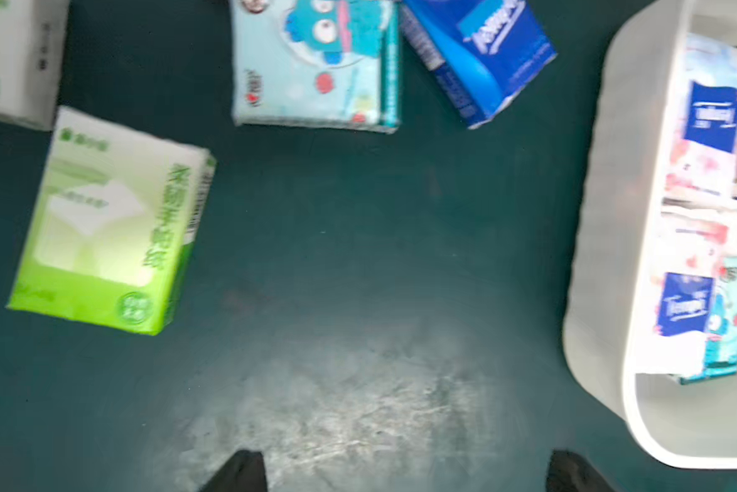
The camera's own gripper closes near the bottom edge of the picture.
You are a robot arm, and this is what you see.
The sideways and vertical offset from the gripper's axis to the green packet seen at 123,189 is 10.9 cm to the left and 3.2 cm up.
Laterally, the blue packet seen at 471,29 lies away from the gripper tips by 2.9 cm to the right.
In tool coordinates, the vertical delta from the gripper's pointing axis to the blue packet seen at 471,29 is 8.2 cm up.
